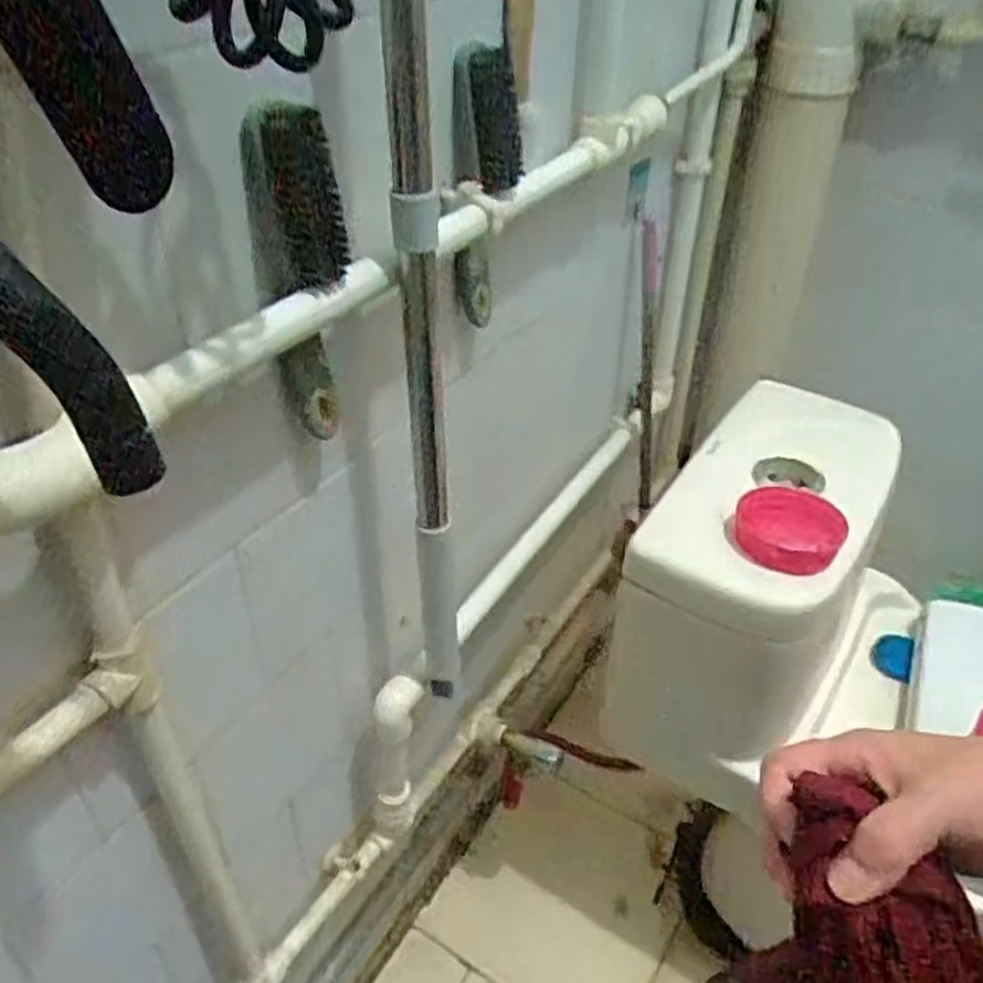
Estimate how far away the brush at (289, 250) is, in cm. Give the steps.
Opposite edges: (278, 100), (328, 441)
Real size across the line of sight: about 21.0 cm
Size in the image = sqrt((328 - 278)^2 + (441 - 100)^2) = 345 px
Focal length: about 850 px
Distance from the camera = focal length * real size / size in the image = 850 * 21.0 / 345 = 51.7 cm
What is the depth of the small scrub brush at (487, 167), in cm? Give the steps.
Opposite edges: (484, 44), (482, 329)
Real size across the line of sight: about 21.7 cm
Size in the image = sqrt((484 - 482)^2 + (329 - 44)^2) = 285 px
Distance from the camera = focal length * real size / size in the image = 850 * 21.7 / 285 = 64.7 cm
